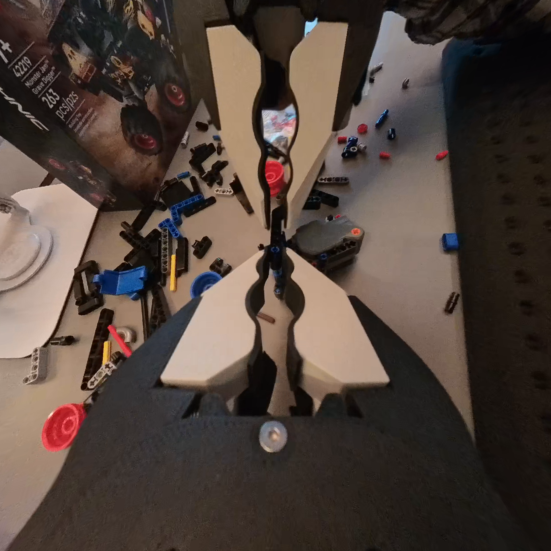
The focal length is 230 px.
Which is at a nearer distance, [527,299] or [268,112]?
[527,299]

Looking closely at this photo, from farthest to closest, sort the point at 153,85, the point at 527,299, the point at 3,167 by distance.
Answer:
the point at 3,167 → the point at 153,85 → the point at 527,299

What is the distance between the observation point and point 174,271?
0.228m

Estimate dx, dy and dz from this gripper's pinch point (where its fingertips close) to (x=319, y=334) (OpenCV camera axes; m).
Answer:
(0.015, 0.035, -0.074)

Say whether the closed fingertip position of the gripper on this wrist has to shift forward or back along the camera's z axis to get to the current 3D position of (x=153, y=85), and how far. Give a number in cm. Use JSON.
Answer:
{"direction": "forward", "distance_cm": 10.6}

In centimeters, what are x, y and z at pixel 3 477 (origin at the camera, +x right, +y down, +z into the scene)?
(-21.8, 16.2, 18.6)

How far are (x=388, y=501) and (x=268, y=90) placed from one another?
184mm

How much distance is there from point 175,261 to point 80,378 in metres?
0.132

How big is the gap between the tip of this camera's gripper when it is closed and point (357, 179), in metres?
0.144

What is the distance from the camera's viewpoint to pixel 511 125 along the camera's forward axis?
203 millimetres

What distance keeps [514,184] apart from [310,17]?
0.194 m

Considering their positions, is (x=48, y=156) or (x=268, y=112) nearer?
(x=48, y=156)

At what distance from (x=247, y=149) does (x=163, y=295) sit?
15.4cm

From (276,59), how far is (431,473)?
182 mm

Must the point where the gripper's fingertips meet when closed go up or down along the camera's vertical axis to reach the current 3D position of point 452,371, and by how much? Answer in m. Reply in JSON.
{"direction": "down", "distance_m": 0.081}

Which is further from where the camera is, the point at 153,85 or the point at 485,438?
the point at 153,85

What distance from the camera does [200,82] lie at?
117 millimetres

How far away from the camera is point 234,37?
0.106m

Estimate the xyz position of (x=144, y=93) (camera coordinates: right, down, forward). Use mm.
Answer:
(-141, -195, 248)

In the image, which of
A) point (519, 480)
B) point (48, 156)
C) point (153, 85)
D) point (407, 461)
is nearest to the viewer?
point (407, 461)

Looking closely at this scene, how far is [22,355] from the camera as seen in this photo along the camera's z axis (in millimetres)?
223

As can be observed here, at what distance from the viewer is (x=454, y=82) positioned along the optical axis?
9.61 inches

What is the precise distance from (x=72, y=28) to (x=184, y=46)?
0.522 ft

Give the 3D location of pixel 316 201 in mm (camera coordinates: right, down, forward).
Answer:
(39, -71, 224)

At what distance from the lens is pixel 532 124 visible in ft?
0.652

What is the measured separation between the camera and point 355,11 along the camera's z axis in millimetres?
98

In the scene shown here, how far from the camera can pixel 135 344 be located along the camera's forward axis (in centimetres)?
21.0
